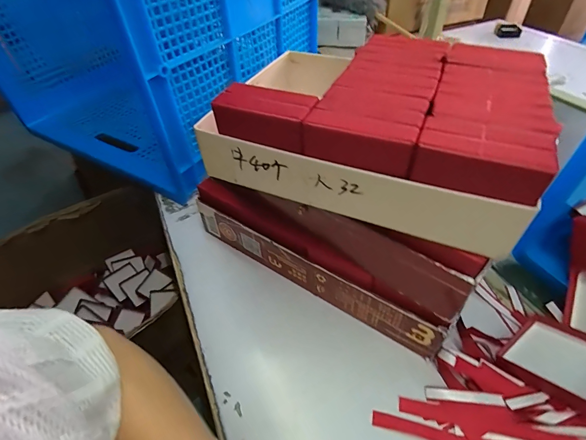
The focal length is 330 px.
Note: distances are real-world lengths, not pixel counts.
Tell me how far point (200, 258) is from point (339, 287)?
0.762 feet

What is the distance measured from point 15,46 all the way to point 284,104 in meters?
1.797

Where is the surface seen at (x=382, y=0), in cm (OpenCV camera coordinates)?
(29.9, -73.1, 110.3)

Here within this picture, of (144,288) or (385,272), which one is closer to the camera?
(385,272)

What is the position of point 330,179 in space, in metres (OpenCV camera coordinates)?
(0.033, -0.036, 0.297)

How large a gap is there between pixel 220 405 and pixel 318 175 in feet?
0.938

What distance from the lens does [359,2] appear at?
1116mm

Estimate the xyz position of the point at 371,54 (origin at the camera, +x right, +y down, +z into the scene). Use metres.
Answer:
(0.084, -0.176, 0.353)

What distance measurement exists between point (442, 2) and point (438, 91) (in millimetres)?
1105

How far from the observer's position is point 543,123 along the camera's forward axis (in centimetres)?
25.5

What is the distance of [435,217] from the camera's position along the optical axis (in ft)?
0.909

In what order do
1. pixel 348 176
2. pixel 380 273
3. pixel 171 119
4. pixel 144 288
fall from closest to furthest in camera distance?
pixel 348 176
pixel 380 273
pixel 171 119
pixel 144 288

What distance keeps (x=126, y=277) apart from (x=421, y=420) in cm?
95.1

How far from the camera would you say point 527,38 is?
1.185 m

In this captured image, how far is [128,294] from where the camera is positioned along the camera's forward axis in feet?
3.271

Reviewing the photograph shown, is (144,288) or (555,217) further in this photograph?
(144,288)

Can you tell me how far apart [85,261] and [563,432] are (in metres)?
1.229

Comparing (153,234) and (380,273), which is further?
(153,234)

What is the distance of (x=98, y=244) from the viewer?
1.093 metres

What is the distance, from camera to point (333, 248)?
0.414m

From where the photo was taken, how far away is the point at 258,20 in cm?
60.0

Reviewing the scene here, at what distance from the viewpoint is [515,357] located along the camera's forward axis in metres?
0.396

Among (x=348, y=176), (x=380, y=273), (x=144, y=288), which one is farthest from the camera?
(x=144, y=288)
